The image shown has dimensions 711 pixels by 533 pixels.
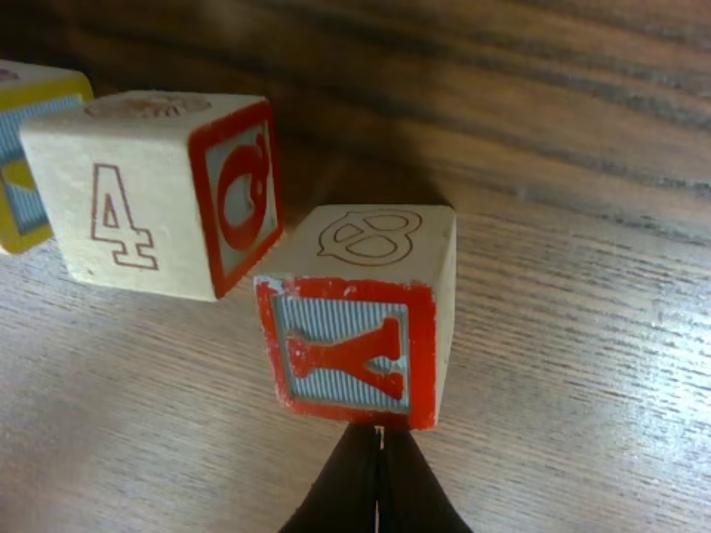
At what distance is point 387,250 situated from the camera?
3.16 inches

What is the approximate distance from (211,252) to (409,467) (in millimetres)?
46

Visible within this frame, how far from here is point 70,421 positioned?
0.555 feet

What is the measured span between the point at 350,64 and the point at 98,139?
44 mm

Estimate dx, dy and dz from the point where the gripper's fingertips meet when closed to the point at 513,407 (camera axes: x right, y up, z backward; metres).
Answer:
(0.034, 0.000, -0.019)

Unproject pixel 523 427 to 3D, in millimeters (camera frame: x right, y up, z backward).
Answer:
(41, -39, -116)

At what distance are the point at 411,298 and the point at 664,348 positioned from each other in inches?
2.46

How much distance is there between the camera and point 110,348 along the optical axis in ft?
0.473

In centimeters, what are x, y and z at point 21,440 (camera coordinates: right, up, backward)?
(-12.5, -6.6, -18.5)

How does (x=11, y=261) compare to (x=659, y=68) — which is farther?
(x=11, y=261)

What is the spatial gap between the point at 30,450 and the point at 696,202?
0.227 m

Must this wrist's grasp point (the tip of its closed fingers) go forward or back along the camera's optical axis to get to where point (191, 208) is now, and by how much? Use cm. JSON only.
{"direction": "back", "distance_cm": 2.0}

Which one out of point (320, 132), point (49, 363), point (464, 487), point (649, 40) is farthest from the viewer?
point (49, 363)

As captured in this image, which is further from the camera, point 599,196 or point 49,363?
point 49,363

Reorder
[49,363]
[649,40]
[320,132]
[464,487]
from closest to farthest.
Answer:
[649,40]
[320,132]
[464,487]
[49,363]

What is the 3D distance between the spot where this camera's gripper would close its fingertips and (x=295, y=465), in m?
0.063

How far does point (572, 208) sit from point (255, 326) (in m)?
0.080

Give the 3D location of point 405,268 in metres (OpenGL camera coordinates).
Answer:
(0.008, 0.000, -0.074)

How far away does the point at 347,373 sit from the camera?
0.080 m

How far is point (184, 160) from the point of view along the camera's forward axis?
0.071m

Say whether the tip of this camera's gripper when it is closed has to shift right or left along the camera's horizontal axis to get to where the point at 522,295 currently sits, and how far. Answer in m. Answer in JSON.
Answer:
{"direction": "right", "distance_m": 0.031}

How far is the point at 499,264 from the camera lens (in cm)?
9.8

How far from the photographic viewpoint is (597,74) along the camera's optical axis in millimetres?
77

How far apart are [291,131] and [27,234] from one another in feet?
0.178

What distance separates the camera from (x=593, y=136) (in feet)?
0.268

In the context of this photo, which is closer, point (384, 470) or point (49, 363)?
point (384, 470)

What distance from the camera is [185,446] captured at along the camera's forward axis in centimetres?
15.8
